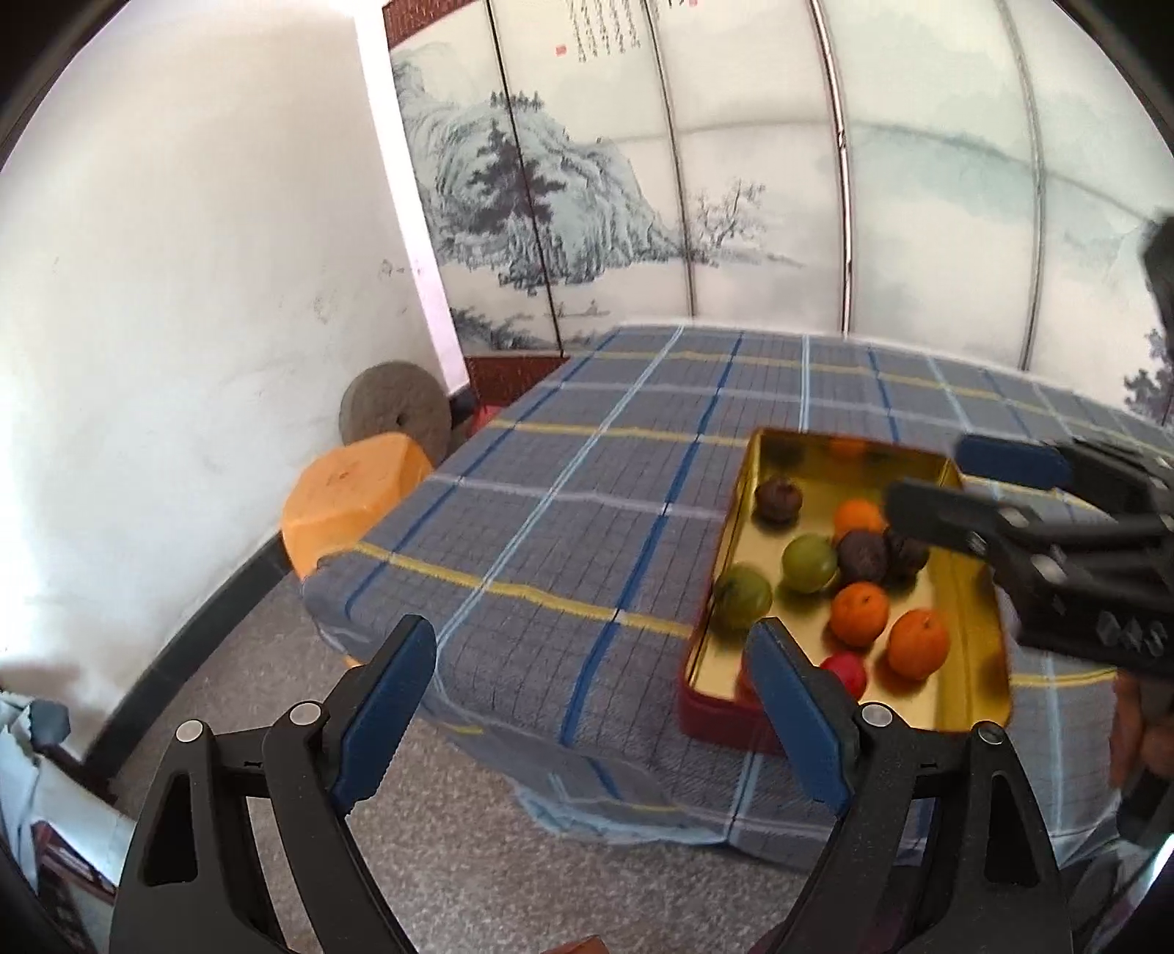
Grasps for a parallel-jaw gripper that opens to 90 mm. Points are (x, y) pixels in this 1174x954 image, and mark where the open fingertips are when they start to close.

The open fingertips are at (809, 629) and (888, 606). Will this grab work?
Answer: Yes

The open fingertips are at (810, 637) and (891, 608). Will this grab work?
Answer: Yes

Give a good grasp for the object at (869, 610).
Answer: [[809, 638], [895, 611]]

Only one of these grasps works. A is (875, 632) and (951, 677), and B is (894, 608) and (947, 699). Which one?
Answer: B

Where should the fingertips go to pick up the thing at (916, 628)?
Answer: [[891, 602], [937, 713]]

